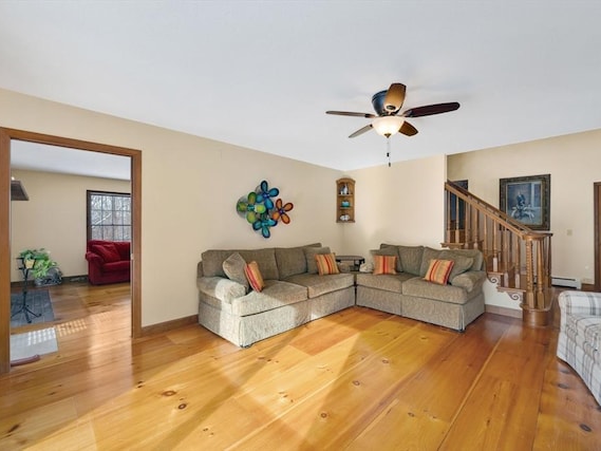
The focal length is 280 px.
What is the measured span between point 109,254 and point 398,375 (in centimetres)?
636

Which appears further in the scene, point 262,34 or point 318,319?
point 318,319

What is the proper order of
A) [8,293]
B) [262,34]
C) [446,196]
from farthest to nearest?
[446,196] → [8,293] → [262,34]

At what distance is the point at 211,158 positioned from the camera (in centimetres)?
392

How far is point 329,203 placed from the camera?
571 centimetres

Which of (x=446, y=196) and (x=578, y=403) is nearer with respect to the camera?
(x=578, y=403)

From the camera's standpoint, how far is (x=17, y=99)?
8.82ft

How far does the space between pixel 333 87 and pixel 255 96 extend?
726mm

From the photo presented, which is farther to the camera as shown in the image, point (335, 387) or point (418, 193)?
point (418, 193)

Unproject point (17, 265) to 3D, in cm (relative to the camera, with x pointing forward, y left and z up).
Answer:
(597, 567, -81)

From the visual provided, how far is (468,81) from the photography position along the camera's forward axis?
223 cm

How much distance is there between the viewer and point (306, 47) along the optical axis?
186 cm

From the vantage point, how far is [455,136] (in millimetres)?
3610

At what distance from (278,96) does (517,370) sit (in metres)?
3.27

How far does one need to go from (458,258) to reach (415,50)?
9.65ft

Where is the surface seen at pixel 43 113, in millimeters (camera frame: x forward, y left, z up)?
(2803, 2424, 1064)

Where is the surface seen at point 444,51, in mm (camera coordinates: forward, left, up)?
(1846, -975, 1177)

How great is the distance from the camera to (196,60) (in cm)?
205

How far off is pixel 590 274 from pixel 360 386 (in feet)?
18.4

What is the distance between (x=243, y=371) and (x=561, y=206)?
21.1 ft

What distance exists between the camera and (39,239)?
6.33 m

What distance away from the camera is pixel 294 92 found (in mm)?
2492

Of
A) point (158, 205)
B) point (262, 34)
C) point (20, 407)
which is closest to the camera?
point (262, 34)
